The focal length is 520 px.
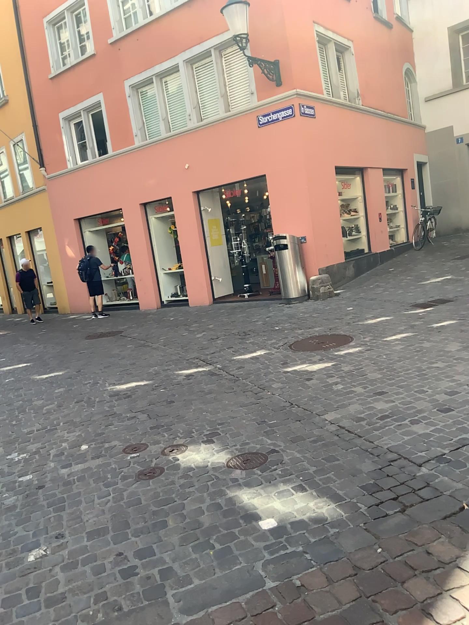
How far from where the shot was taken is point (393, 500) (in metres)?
2.48

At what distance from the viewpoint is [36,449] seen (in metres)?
3.88

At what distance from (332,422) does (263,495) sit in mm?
1047

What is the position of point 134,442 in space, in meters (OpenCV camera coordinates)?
(-0.72, 0.93, 3.70)

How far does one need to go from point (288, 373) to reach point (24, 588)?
3091 millimetres

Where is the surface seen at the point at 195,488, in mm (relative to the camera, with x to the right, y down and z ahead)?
(-219, 971, 2852)

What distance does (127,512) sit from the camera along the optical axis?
2.70 m

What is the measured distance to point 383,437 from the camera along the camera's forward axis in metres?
3.20

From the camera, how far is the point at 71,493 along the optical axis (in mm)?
3037

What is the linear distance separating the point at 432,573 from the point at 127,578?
121cm

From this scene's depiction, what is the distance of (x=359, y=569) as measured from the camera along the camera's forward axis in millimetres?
2020

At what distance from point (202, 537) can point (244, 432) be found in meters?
1.27

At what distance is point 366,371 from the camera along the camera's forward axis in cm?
461

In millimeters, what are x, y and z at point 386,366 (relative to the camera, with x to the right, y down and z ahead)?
(1341, 495, 4648)

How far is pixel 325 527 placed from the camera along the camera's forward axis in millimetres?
2330

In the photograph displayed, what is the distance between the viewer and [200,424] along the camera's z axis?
153 inches

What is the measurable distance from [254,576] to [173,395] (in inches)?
111
